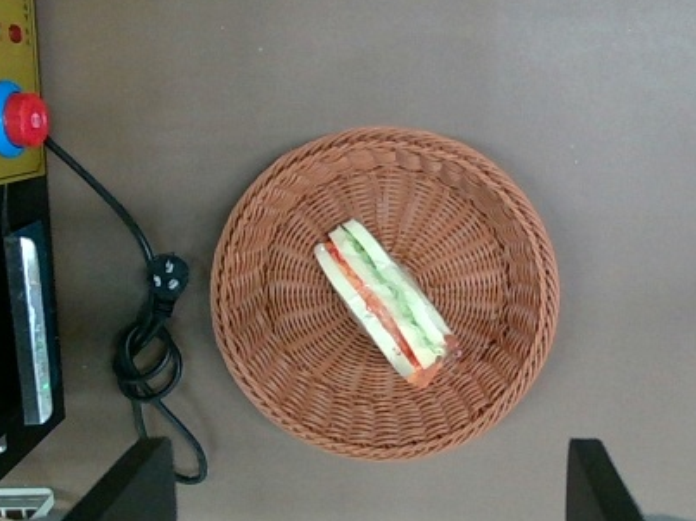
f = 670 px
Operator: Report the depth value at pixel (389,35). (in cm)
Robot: Its depth is about 56.5 centimetres.
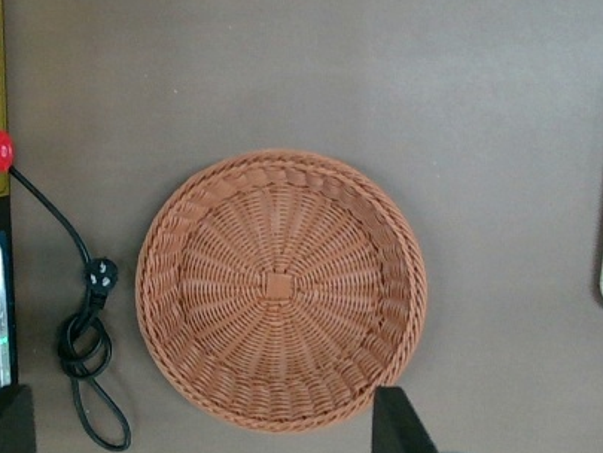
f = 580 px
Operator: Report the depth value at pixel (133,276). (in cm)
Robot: Its depth is about 63.3 centimetres.
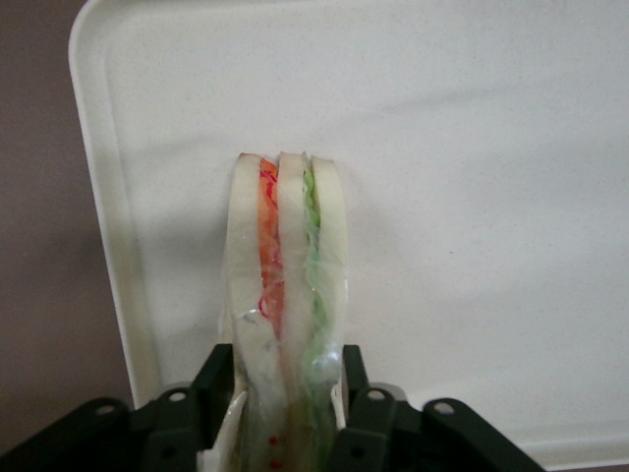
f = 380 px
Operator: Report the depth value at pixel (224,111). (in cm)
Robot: Its depth is about 18.5 centimetres.
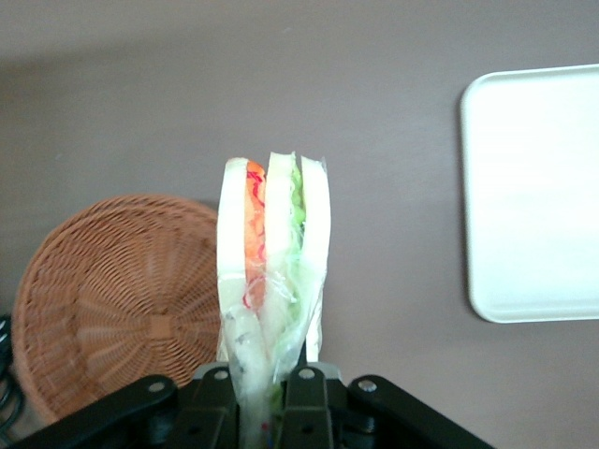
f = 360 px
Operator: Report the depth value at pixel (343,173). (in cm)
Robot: Its depth is about 40.0 centimetres.
